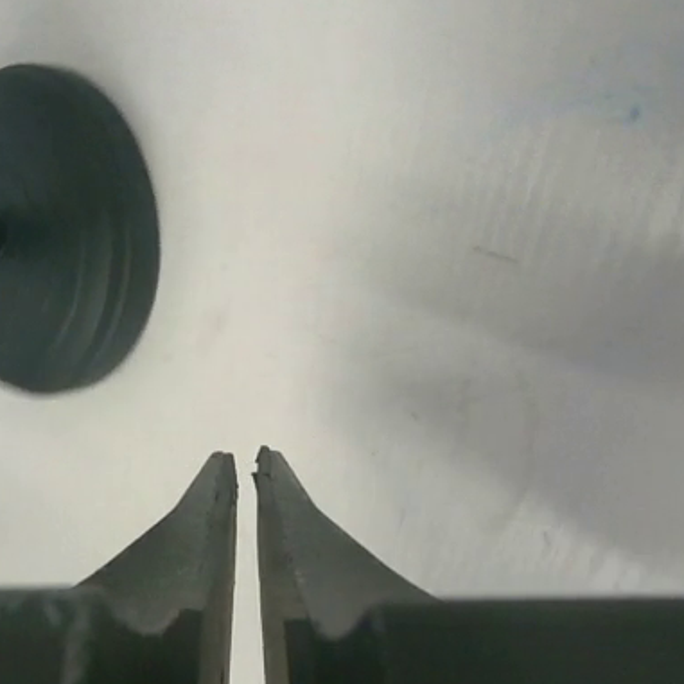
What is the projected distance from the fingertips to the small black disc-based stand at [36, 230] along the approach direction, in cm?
11.0 centimeters

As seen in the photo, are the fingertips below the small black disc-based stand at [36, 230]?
yes

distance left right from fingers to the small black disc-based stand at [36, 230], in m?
0.072 meters left

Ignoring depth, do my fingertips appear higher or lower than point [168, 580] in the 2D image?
higher

